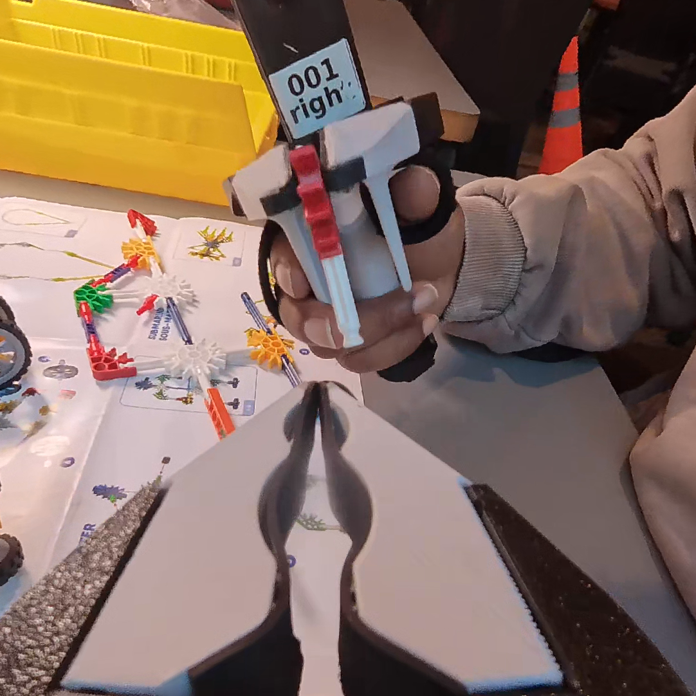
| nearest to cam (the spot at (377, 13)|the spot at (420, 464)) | The spot at (420, 464) |
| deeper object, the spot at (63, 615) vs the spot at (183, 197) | The spot at (183, 197) |
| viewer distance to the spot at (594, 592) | 7.2 cm |
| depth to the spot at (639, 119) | 323.2 cm |
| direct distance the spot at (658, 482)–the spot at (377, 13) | 130.8 cm |
